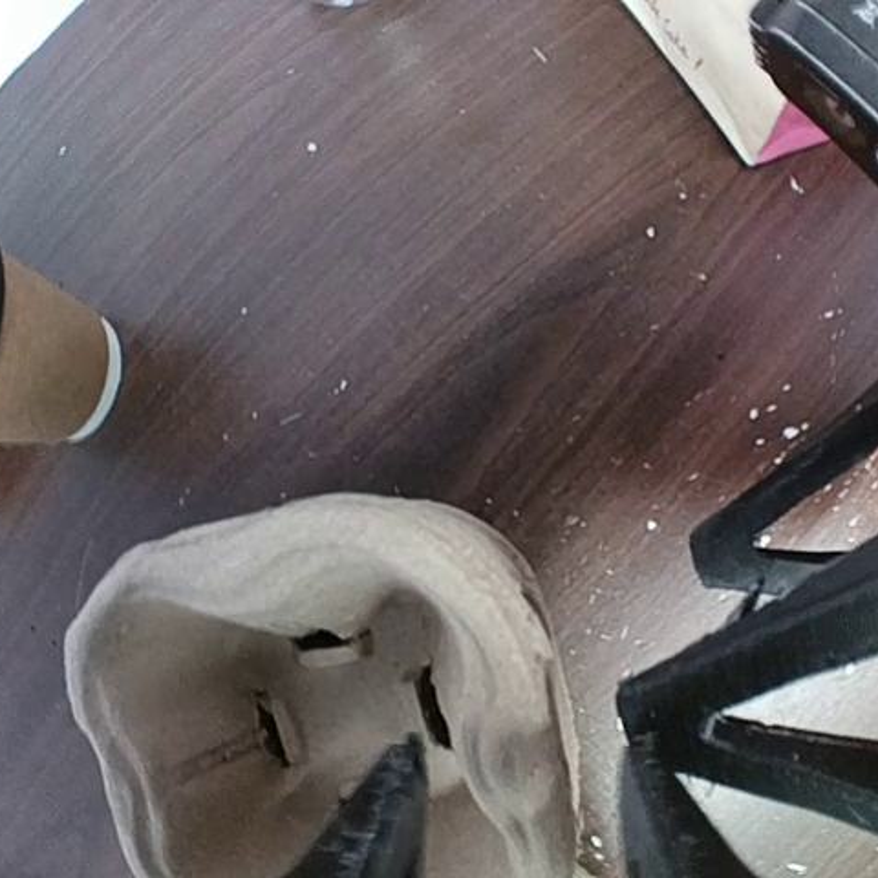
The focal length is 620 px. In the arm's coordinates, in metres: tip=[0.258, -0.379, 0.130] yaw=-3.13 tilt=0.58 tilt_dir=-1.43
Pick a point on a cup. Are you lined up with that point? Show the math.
Cup: at (17, 364)
Going straight down, the gripper lands at: (527, 753)
Gap right in the image ≈ -0.186 m
Gap up in the image ≈ 0.096 m
Image right, in the arm's axes = (cos(yaw), sin(yaw)) = (cos(-3.13), sin(-3.13)) = (-1.000, -0.012)
Image up, in the arm's axes = (-sin(yaw), cos(yaw)) = (0.012, -1.000)
Move = gap right × image right + gap up × image up = -0.186 × (-1.000, -0.012) + 0.096 × (0.012, -1.000) = (0.187, -0.094) m
Target = tip + move = (0.258, -0.379) + (0.187, -0.094) = (0.445, -0.473) m
Distance to move = √(0.187² + (-0.094)²) = 0.209 m
Lined up (within 0.02 m)? 0.209 ≥ 0.02, so no
